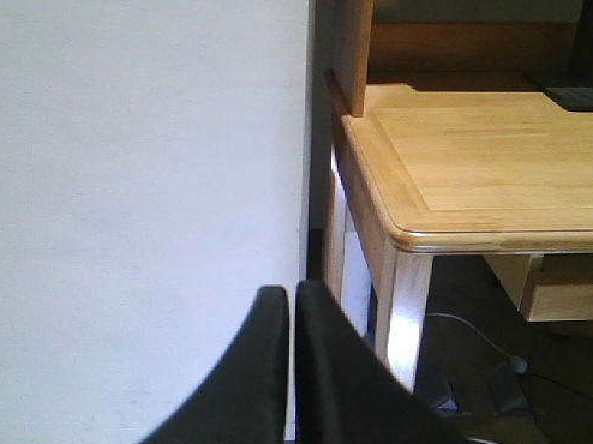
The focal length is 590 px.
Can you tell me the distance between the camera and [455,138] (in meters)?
0.74

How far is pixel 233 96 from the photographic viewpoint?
0.77m

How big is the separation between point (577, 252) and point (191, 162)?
1.590 ft

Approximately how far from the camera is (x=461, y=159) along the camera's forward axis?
686 mm

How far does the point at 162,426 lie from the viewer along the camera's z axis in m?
0.07

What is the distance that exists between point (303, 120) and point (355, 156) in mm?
112

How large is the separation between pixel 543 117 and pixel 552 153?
4.88 inches

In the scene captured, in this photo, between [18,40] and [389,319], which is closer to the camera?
[389,319]

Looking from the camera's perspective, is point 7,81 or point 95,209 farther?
point 95,209

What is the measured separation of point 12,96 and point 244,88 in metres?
0.29

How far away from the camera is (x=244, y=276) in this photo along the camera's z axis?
2.979ft

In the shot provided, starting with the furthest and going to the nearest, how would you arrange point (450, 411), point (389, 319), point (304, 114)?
point (450, 411) → point (304, 114) → point (389, 319)

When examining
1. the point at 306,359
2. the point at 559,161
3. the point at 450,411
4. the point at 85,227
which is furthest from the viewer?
the point at 450,411

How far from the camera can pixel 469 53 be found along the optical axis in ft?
3.23

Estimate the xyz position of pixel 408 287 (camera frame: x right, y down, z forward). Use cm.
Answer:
(11.1, 6.5, 60.0)

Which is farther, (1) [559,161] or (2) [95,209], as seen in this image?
(2) [95,209]

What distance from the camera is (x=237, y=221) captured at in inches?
33.85

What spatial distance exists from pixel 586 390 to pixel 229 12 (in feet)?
3.93

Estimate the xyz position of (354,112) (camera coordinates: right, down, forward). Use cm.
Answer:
(7.9, -14.9, 80.0)

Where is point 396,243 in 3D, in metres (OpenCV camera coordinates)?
(0.093, 0.019, 0.557)

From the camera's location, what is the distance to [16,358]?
948 mm

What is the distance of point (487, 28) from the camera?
3.175ft

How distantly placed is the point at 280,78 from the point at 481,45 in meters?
0.41
